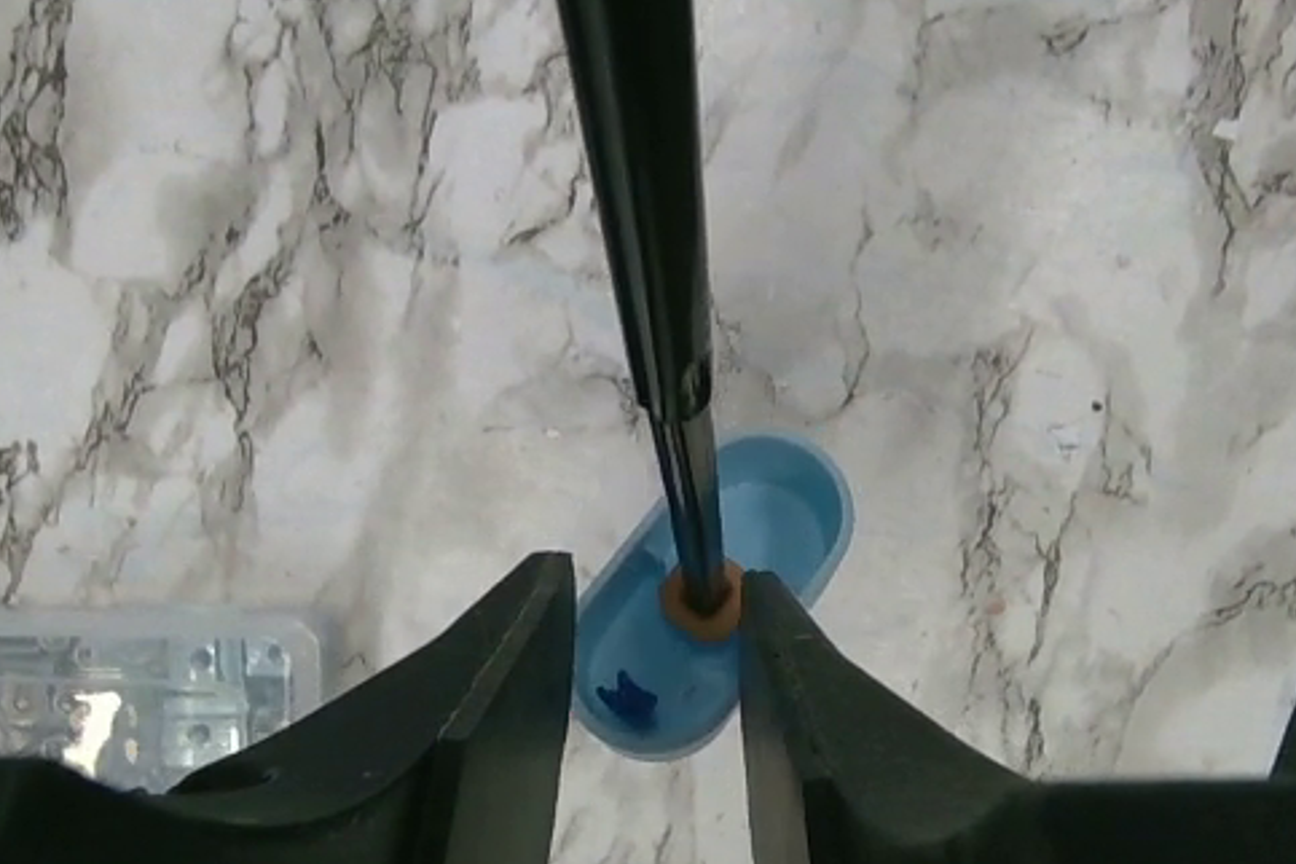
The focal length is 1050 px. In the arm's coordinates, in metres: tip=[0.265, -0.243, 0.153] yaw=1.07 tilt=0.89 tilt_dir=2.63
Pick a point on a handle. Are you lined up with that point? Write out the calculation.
Handle: pixel (682, 454)
Going straight down, the gripper lands at: (652, 587)
Error right in the image: about 0.005 m
Error up in the image: about 0.019 m
Image right, in the arm's axes = (cos(yaw), sin(yaw)) = (cos(1.07), sin(1.07)) = (0.480, 0.877)
Image up, in the arm's axes = (-sin(yaw), cos(yaw)) = (-0.877, 0.480)
Move = error right * image right + error up * image up = 0.005 * (0.480, 0.877) + 0.019 * (-0.877, 0.480) = (-0.014, 0.014) m
Goal = tip + move = (0.265, -0.243) + (-0.014, 0.014) = (0.251, -0.229) m
Distance to move = sqrt((-0.014)^2 + 0.014^2) = 0.01980 m
Lined up (within 0.02 m)? 0.01980 < 0.02, so yes
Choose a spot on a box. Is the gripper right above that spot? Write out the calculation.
Box: pixel (71, 674)
Going straight down, the gripper lands at: (652, 587)
Error right in the image: about -0.159 m
Error up in the image: about -0.035 m
Image right, in the arm's axes = (cos(yaw), sin(yaw)) = (cos(1.07), sin(1.07)) = (0.480, 0.877)
Image up, in the arm's axes = (-sin(yaw), cos(yaw)) = (-0.877, 0.480)
Move = error right * image right + error up * image up = -0.159 * (0.480, 0.877) + (-0.035) * (-0.877, 0.480) = (-0.046, -0.156) m
Goal = tip + move = (0.265, -0.243) + (-0.046, -0.156) = (0.219, -0.399) m
Distance to move = sqrt((-0.046)^2 + (-0.156)^2) = 0.163 m
Lined up (within 0.02 m)? 0.163 >= 0.02, so no
